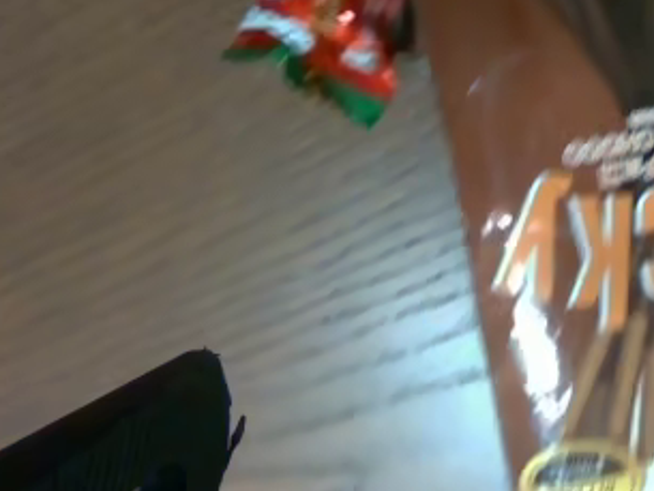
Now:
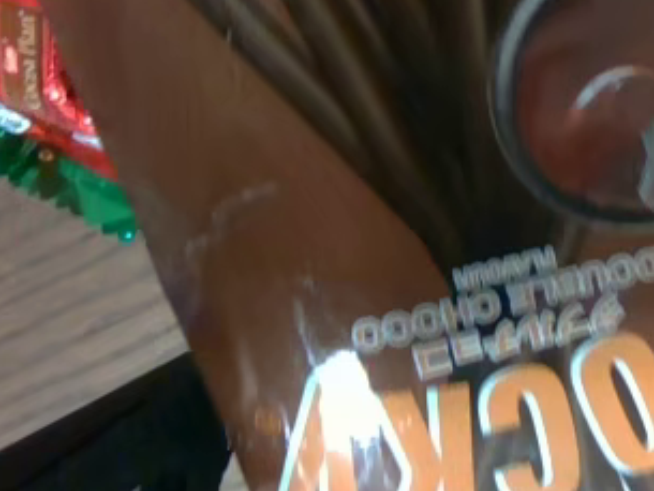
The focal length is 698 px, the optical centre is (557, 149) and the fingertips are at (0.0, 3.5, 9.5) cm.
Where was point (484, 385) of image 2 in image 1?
[641, 197]
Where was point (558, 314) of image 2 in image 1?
out of view
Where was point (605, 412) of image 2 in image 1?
out of view
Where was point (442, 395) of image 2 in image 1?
[615, 202]
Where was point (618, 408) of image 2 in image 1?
out of view
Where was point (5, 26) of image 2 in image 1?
out of view
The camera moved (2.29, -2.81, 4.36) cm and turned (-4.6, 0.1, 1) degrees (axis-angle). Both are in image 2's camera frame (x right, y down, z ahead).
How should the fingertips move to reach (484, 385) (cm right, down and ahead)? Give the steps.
Same point in image 1: (641, 197)
Lens distortion: small
Without the rotation = (641, 197) rotated by (4.6, -0.1, -1) degrees = (640, 139)
Disparity in y = 139 - 385 = -246 px
Pixels from centre = 139 - 149 = -10 px
Depth = (focal length * move down - pixels from centre * move ahead) / disparity = (698 * (-2.81) - (-10) * 4.36) / (-246) = (-1961.38 - (-43.6)) / (-246) = -1917.78 / (-246) = 7.8 cm
Right of the camera = (x - centre x) * depth / focal length = (484 - 557) * 7.8 / 698 = -0.8 cm
Down from the camera = (y - centre y) * depth / focal length = (385 - 149) * 7.8 / 698 = 2.6 cm
Offset = (right, down, depth) - fingertips = (-0.8, 2.6, 7.8) - (0.0, 3.5, 9.5) = (-0.8, -0.9, -1.7) cm
Between the fingers? maybe
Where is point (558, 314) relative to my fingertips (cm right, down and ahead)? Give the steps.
Same point in image 1: out of view, so can't triangulate
Depth by eye ≈ 7.5 cm
Right of the camera = (x - centre x) * depth / focal length = (558 - 557) * 7.5 / 698 = 0.0 cm
Down from the camera = (y - centre y) * depth / focal length = (314 - 149) * 7.5 / 698 = 1.8 cm
Offset = (right, down, depth) - fingertips = (0.0, 1.8, 7.5) - (0.0, 3.5, 9.5) = (0.0, -1.7, -2.0) cm
Between the fingers? no
